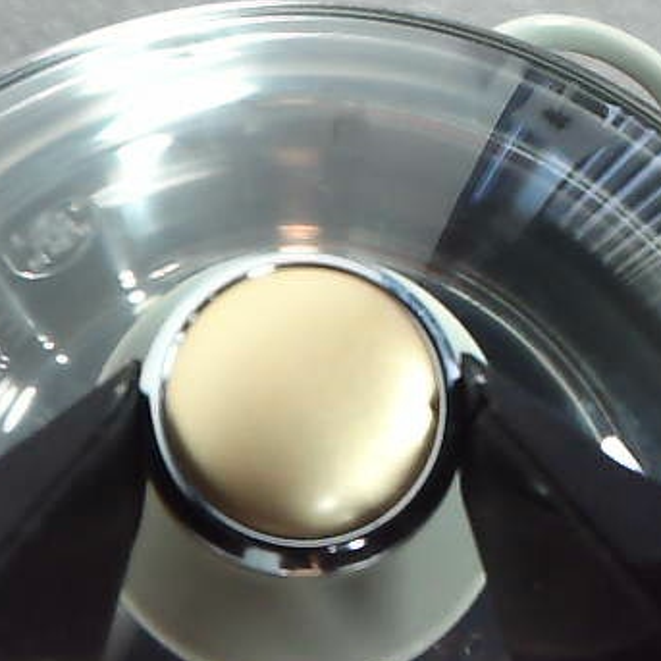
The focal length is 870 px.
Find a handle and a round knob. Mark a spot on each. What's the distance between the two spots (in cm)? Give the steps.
Handle: at (592, 39), depth: about 24.8 cm
Round knob: at (301, 401), depth: about 11.6 cm
Offset in the image plane: about 11.0 cm
Depth offset = 24.8 - 11.6 = 13.2 cm
Distance = sqrt(offset in the image plane^2 + depth offset^2) = sqrt(11.0^2 + 13.2^2) = 17.2 cm
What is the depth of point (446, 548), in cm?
12.5
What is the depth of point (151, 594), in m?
0.13
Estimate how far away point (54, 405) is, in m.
0.23
